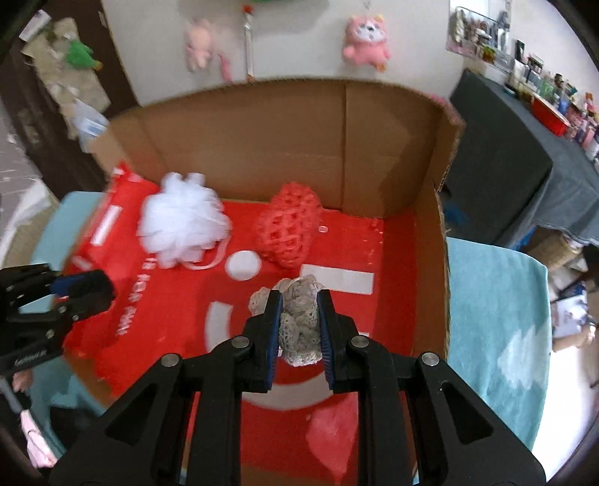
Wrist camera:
From the camera's viewpoint, the farther of pixel (301, 237) and pixel (376, 241) is pixel (376, 241).
From the camera's viewpoint, the farther of pixel (252, 344) and pixel (410, 268) is pixel (410, 268).
From the camera's viewpoint, the farther of pixel (122, 305) and pixel (157, 108) is pixel (122, 305).
Pixel (167, 321) lies at roughly 7 inches from the camera.
The distance from pixel (301, 237) to pixel (122, 305) is 9 inches.
